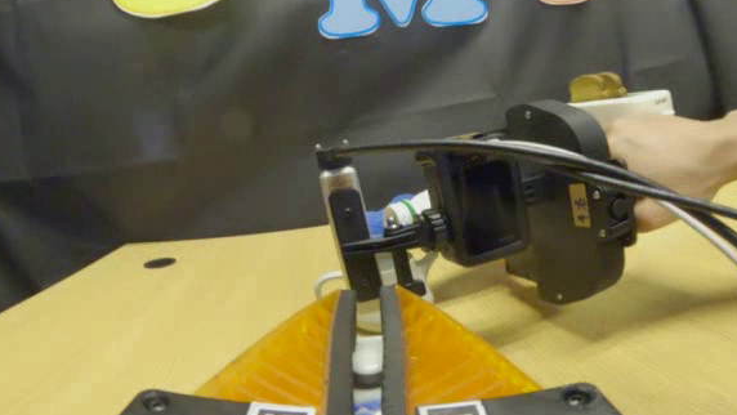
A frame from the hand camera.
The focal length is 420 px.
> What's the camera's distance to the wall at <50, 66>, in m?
0.610 m
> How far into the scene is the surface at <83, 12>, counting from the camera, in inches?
23.4 in
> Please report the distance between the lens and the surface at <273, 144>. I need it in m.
0.756 m
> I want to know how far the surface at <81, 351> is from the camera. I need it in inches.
13.7 in
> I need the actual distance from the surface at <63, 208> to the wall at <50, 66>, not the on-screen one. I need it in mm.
332 mm
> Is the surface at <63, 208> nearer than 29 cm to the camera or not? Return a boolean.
False
